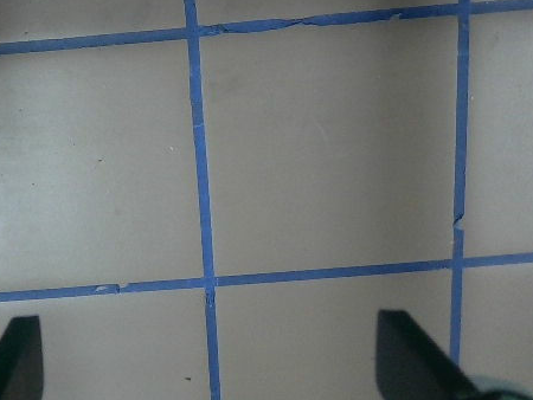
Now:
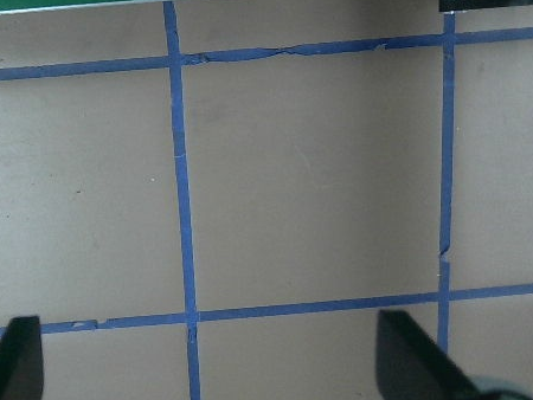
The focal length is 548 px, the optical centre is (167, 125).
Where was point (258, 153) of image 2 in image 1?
[274, 122]
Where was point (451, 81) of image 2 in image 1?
[466, 50]
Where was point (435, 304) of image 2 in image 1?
[449, 271]
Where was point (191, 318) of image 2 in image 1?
[209, 283]
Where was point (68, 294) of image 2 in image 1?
[90, 259]
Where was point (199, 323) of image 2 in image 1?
[217, 288]
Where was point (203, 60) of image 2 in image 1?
[220, 32]
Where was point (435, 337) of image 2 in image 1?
[448, 304]
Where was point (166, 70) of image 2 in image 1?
[184, 41]
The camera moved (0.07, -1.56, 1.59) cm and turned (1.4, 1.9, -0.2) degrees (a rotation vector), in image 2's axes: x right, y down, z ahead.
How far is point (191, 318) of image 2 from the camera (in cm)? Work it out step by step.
Match in image 1: (209, 283)
Lens distortion: small
Without the rotation = (209, 283) rotated by (-1.4, -1.9, 0.2) degrees = (190, 297)
Shift in y = 297 - 318 = -21 px
Pixels from centre = 297 - 125 = 172 px
Depth = (focal length × move down - pixels from centre × move ahead) / shift = (548 × (-1.56) - 172 × 1.59) / (-21) = (-854.88 - 273.48) / (-21) = -1128.36 / (-21) = 53.7 cm
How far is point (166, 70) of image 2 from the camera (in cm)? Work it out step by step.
Match in image 1: (184, 41)
Lens distortion: small
Without the rotation = (184, 41) rotated by (-1.4, -1.9, 0.2) degrees = (166, 55)
Shift in y = 55 - 70 = -15 px
Pixels from centre = 55 - 125 = -70 px
Depth = (focal length × move down - pixels from centre × move ahead) / shift = (548 × (-1.56) - (-70) × 1.59) / (-15) = (-854.88 - (-111.3)) / (-15) = -743.58 / (-15) = 49.6 cm
